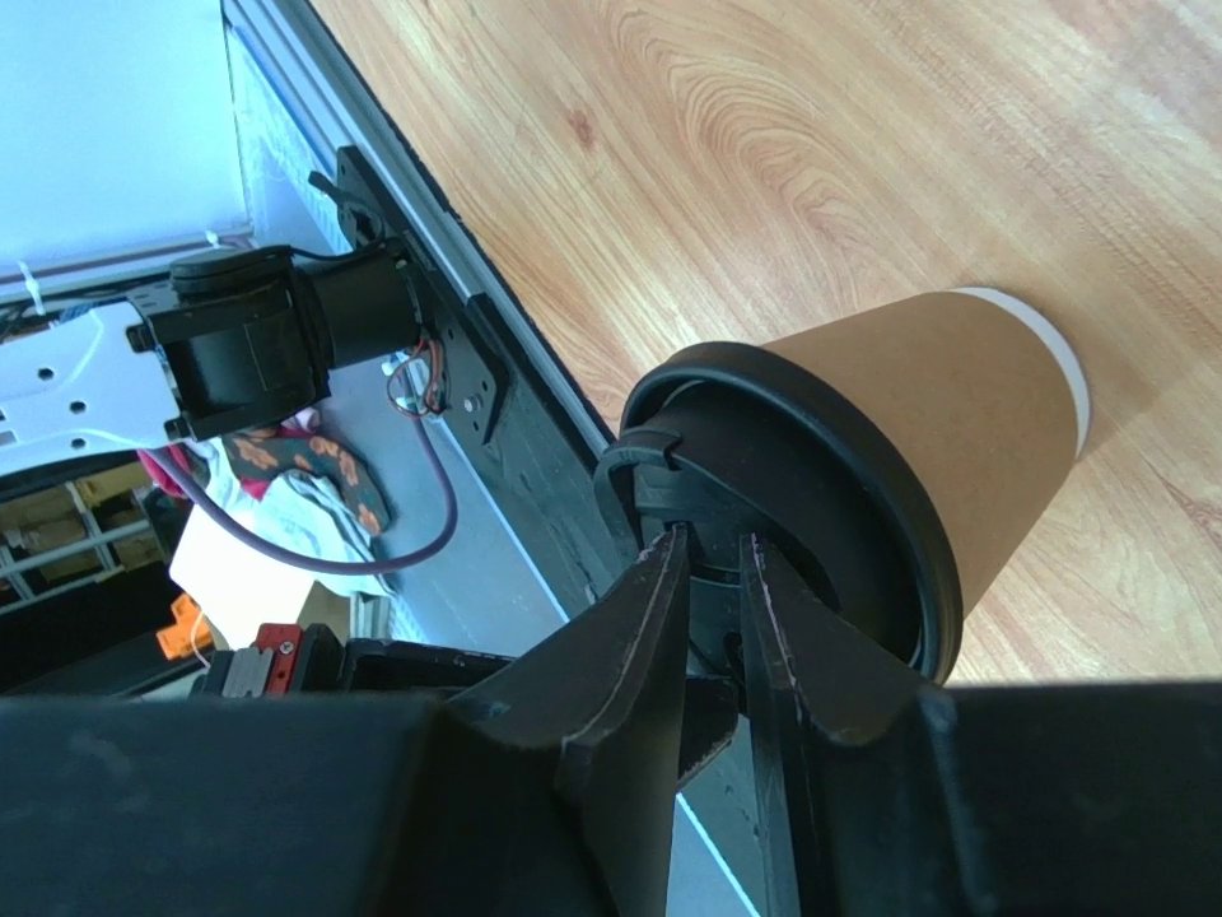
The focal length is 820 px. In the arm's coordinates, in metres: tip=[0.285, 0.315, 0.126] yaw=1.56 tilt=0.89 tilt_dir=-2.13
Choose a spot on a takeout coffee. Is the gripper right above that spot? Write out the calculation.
Takeout coffee: pixel (932, 412)
Going straight down, the gripper lands at: (1030, 384)
Error right in the image ≈ 0.010 m (as if seen from straight overhead; perspective puts the point's pixel left of the landing spot)
Error up in the image ≈ 0.014 m (as if seen from straight overhead; perspective puts the point's pixel below the landing spot)
Image right, in the arm's axes = (cos(yaw), sin(yaw)) = (cos(1.56), sin(1.56)) = (0.011, 1.000)
Image up, in the arm's axes = (-sin(yaw), cos(yaw)) = (-1.000, 0.011)
Move = error right × image right + error up × image up = 0.010 × (0.011, 1.000) + 0.014 × (-1.000, 0.011) = (-0.014, 0.010) m
New position = tip + move = (0.285, 0.315) + (-0.014, 0.010) = (0.271, 0.325) m
Length of the move = √((-0.014)² + 0.010²) = 0.017 m
Lined up (within 0.02 m)? 0.017 < 0.02, so yes
